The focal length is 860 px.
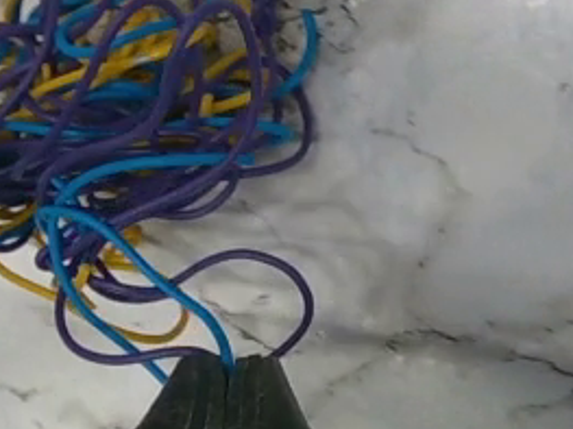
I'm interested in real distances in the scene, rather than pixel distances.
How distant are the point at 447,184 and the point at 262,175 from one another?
0.140 feet

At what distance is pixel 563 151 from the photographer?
0.150 m

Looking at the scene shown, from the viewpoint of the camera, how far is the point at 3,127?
17.0 cm

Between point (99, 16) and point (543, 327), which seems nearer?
point (543, 327)

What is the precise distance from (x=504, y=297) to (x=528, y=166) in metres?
0.025

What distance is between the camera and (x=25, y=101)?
170 mm

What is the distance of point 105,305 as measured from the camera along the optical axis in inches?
8.56

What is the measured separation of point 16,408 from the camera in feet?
0.810

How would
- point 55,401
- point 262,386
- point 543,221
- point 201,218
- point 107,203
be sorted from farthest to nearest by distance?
point 55,401, point 201,218, point 107,203, point 543,221, point 262,386

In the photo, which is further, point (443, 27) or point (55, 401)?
point (55, 401)

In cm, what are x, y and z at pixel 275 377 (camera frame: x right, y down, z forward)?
(-0.2, 2.4, 12.6)

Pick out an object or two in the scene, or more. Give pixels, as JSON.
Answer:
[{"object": "cables", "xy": [90, 127]}]

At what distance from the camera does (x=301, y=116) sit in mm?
178

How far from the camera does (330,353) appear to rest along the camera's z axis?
0.183 m

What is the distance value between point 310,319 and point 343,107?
0.045m

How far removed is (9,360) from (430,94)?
151 mm

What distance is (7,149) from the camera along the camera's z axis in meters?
0.172

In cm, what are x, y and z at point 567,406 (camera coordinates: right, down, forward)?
(5.1, 3.5, 15.5)
